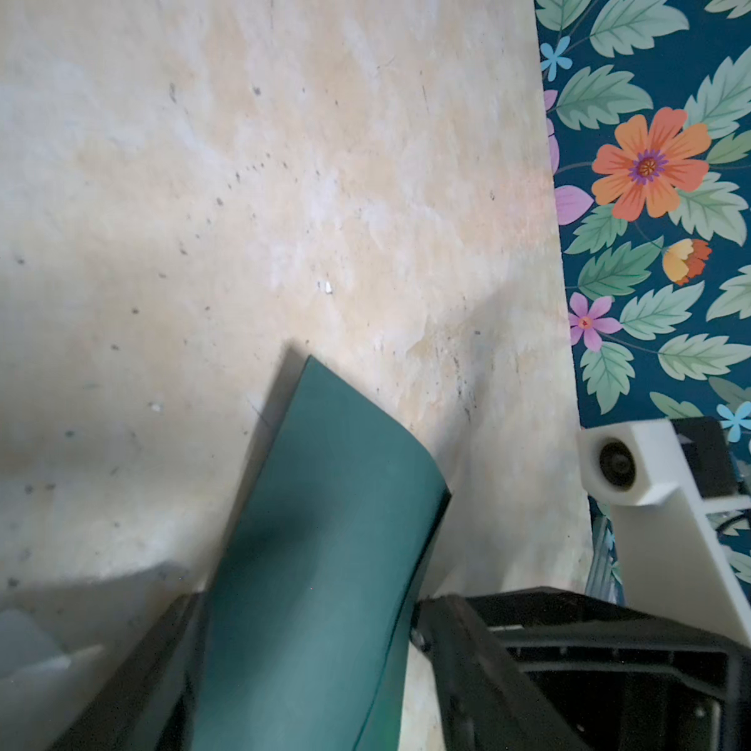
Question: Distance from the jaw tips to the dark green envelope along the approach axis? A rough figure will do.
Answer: Approx. 2 centimetres

